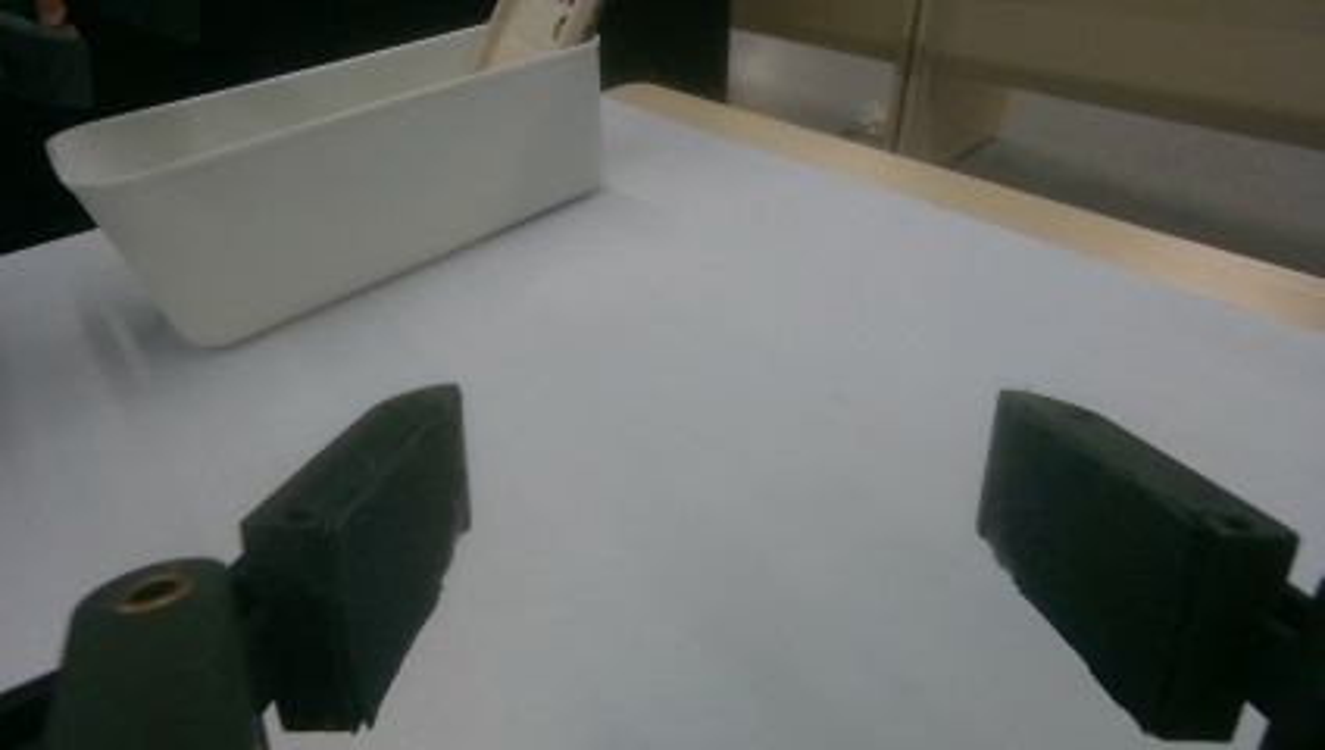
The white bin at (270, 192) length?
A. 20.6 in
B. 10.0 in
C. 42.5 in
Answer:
B.
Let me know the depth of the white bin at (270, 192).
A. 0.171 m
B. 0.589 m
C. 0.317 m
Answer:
C.
